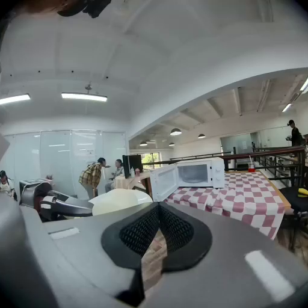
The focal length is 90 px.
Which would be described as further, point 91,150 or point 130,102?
point 130,102

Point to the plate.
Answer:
(120,202)

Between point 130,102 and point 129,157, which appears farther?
point 130,102

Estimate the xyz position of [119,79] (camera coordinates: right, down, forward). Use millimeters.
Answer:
(-1138, -2429, 2399)

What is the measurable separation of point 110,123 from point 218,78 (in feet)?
12.131

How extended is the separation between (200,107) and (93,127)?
192.33 inches

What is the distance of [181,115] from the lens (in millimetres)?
4495

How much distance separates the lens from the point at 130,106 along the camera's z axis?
362.5cm

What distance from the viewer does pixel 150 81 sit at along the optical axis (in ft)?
8.335

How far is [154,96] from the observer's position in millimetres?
2487

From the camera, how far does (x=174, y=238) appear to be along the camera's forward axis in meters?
0.070

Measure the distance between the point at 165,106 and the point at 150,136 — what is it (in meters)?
3.717

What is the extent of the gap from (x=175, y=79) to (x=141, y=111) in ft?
5.135

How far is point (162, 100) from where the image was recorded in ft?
7.470

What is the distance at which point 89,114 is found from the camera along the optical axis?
2.891 metres

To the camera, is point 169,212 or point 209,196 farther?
point 209,196

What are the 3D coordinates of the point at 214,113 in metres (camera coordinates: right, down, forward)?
(3.364, -2.329, 4.298)

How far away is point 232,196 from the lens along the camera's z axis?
1.522 ft
